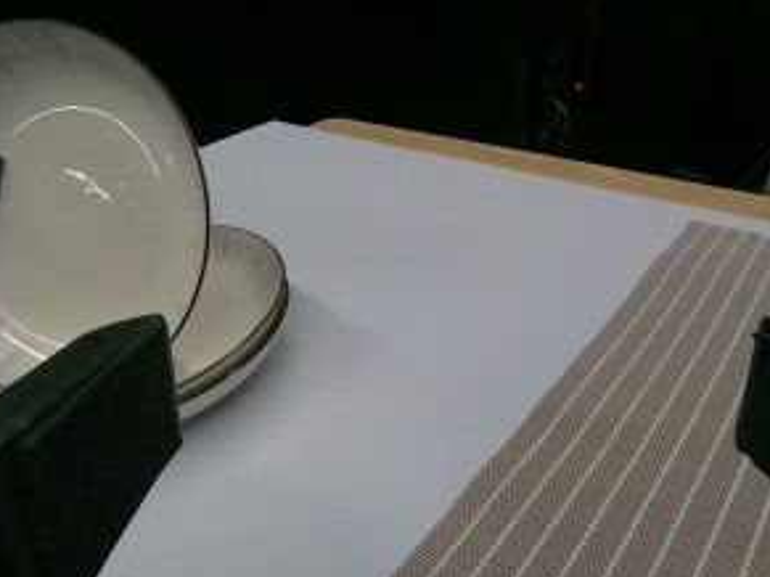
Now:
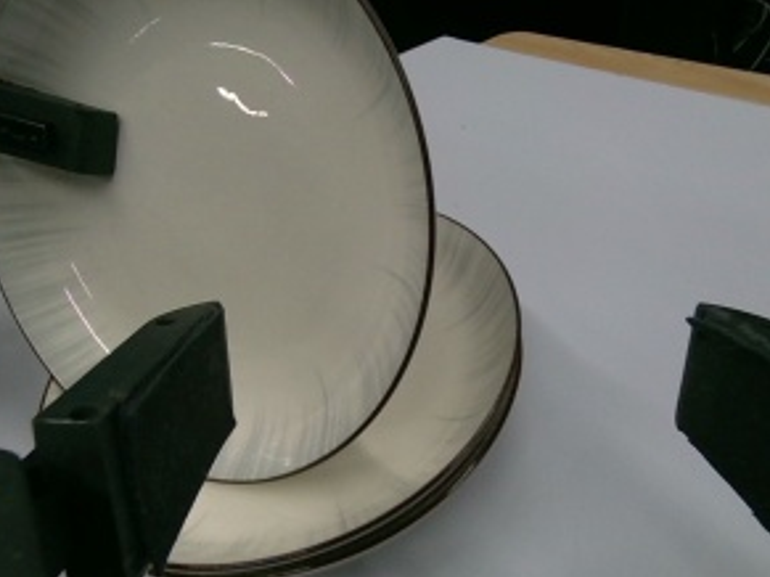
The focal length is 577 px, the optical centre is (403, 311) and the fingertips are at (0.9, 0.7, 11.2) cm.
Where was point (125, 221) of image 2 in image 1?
[3, 233]
